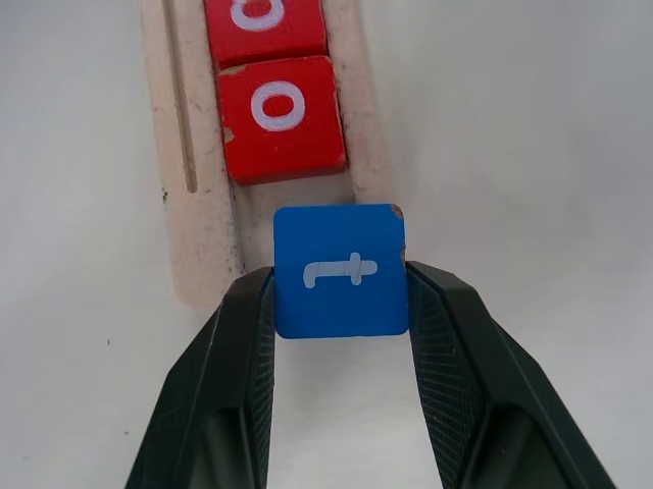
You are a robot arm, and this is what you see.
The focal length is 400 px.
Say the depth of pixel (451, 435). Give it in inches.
Approx. 3 inches
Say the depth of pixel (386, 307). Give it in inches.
Approx. 4 inches
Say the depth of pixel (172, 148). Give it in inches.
Approx. 4 inches
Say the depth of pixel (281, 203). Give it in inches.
Approx. 5 inches
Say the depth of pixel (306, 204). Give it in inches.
Approx. 4 inches
